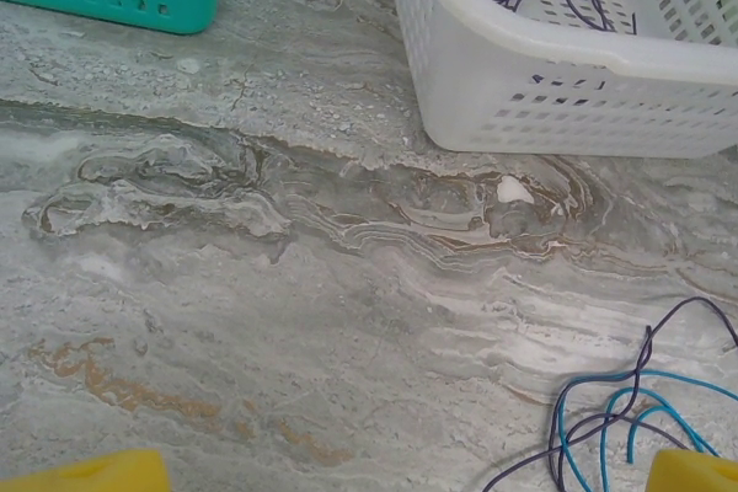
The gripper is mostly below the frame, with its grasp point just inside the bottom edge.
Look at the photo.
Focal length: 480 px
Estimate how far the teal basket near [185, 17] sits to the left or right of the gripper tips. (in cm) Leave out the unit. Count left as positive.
+10.8
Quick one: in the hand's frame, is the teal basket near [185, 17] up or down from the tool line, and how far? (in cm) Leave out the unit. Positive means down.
-9.4
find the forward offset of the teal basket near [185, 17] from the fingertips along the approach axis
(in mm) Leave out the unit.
199
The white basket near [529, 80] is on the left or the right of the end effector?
right
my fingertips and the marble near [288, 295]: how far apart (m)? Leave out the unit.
0.130
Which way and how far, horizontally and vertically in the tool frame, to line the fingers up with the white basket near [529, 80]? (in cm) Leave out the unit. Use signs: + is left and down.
-4.8, -6.7
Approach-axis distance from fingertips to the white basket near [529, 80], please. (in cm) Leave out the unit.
13.7
